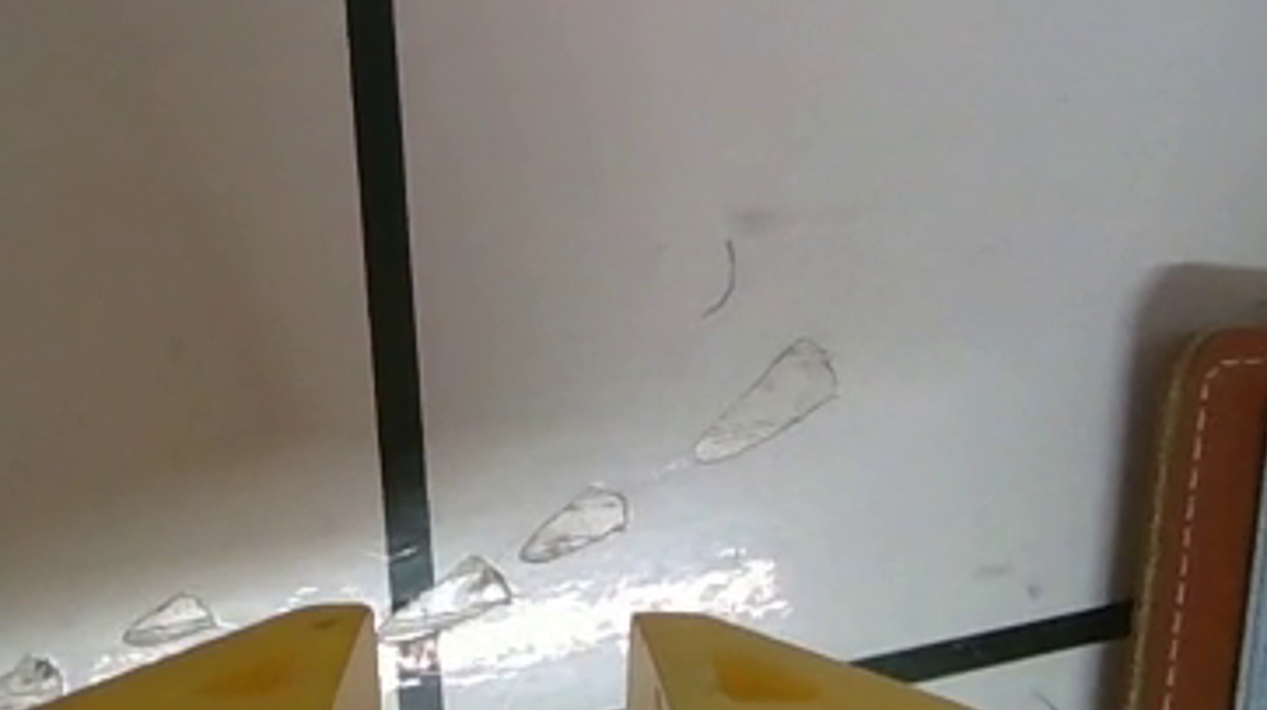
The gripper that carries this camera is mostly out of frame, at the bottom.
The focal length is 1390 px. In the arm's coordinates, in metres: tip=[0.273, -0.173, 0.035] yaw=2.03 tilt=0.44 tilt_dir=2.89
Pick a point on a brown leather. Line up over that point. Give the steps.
Brown leather: pixel (1233, 375)
Where the gripper would land: (409, 527)
Offset right in the image ~ 0.079 m
Offset up in the image ~ 0.009 m
Image right, in the arm's axes = (cos(yaw), sin(yaw)) = (cos(2.03), sin(2.03)) = (-0.443, 0.896)
Image up, in the arm's axes = (-sin(yaw), cos(yaw)) = (-0.896, -0.443)
Move = offset right * image right + offset up * image up = 0.079 * (-0.443, 0.896) + 0.009 * (-0.896, -0.443) = (-0.043, 0.067) m
Goal = tip + move = (0.273, -0.173) + (-0.043, 0.067) = (0.230, -0.106) m
Distance to move = sqrt((-0.043)**2 + 0.067**2) = 0.080 m
Lined up before the move (within 0.02 m)? 0.080 >= 0.02, so no
